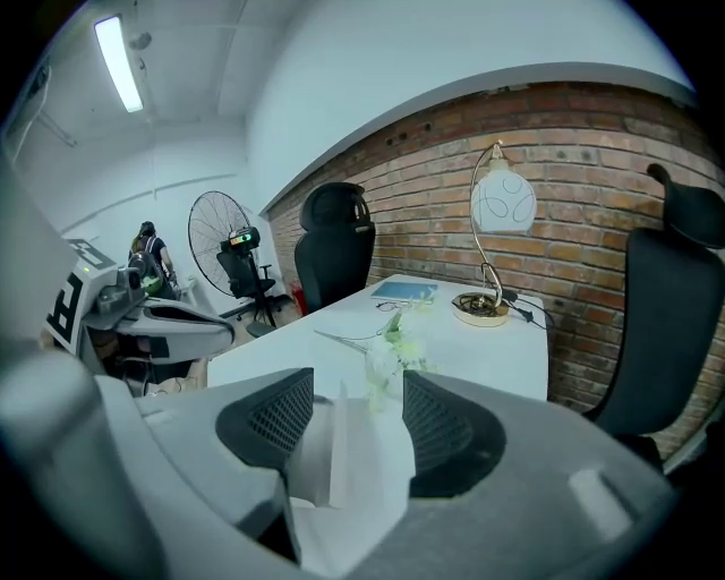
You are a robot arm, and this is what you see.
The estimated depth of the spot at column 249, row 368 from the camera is 342 mm.
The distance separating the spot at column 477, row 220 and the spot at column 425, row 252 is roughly 428 mm.
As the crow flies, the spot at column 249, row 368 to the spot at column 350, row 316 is 303 mm.
